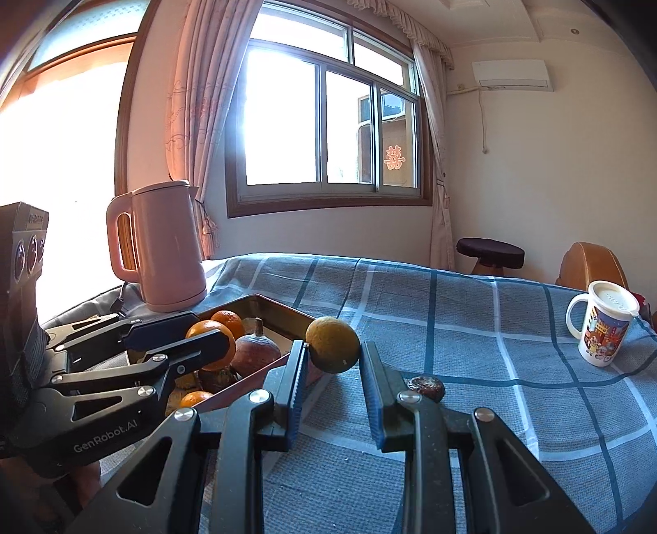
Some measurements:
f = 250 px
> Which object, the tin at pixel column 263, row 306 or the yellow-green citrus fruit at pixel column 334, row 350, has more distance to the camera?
The tin is further away.
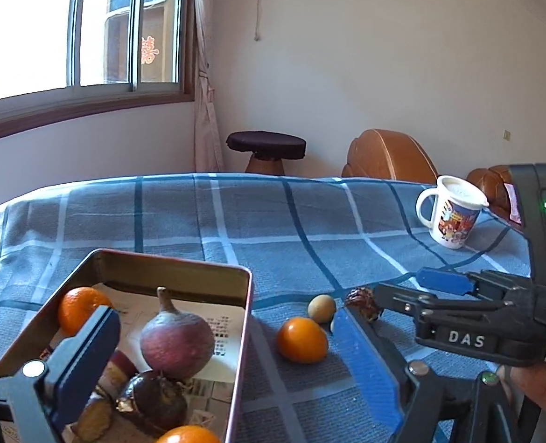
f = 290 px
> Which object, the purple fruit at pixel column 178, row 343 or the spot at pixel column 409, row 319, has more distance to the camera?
The spot at pixel column 409, row 319 is further away.
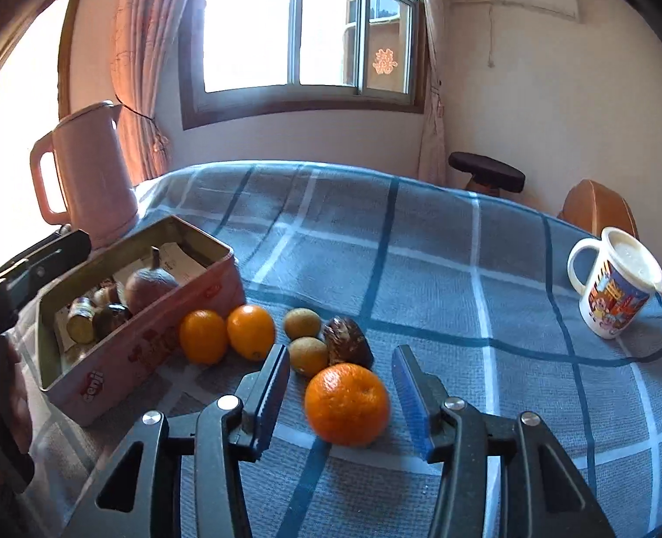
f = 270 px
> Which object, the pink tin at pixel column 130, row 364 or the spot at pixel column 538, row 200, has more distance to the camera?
The spot at pixel column 538, row 200 is further away.
